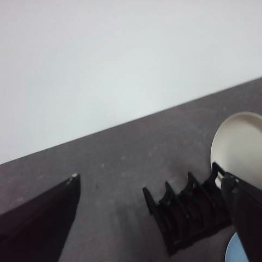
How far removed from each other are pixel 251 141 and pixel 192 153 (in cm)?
21.5

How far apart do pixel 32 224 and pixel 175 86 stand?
0.84m

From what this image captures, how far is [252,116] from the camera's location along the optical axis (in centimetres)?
47.4

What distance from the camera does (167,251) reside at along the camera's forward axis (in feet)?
1.55

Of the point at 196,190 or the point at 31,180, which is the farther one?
the point at 31,180

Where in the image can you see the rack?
[186, 218]

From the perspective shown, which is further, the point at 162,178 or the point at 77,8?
the point at 77,8

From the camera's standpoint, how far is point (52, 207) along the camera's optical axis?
0.336ft

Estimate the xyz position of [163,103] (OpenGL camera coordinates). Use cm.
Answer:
(12.1, 10.1, -91.5)

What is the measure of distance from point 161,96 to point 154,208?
0.49m

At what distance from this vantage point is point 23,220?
8.8cm

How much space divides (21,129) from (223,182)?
2.694ft

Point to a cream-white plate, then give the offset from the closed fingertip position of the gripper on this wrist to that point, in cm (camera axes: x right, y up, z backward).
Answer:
(246, 147), offset (23.1, -0.8, -37.1)

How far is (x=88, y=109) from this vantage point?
85.9cm

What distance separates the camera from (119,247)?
514 millimetres

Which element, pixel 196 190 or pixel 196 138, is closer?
pixel 196 190

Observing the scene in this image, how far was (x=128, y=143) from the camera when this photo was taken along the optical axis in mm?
805

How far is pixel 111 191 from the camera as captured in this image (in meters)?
0.65

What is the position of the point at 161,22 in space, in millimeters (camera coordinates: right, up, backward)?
(94, 335, -763)
